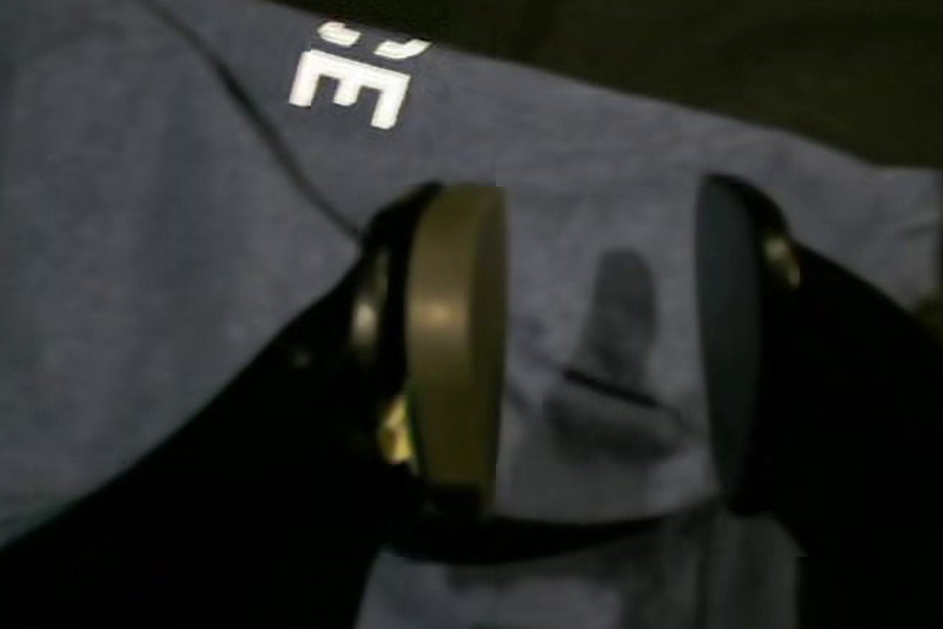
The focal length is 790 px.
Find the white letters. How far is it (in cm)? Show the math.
Pixel: (353, 80)
Edge pixels: (295, 74), (402, 103)
Apparent size = √((402 − 295)² + (103 − 74)²) = 111 px
Physical size ≈ 3.8 cm
Depth = focal length × physical size ÷ apparent size = 790 × 3.8 ÷ 111 = 27.0 cm
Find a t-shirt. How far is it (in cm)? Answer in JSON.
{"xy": [100, 229], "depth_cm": 25.7}
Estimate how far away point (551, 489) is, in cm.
23.4
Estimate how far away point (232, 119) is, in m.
0.262
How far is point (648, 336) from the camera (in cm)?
24.3
